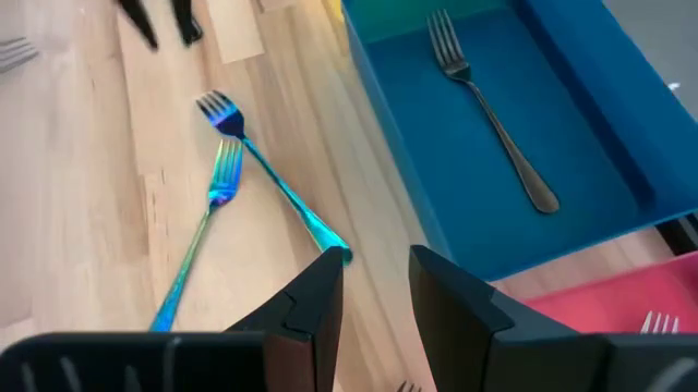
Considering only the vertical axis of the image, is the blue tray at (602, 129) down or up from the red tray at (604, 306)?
up
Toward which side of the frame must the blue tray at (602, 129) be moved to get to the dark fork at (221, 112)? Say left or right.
left
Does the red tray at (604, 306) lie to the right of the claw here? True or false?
true
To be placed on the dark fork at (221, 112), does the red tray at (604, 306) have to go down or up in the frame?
up
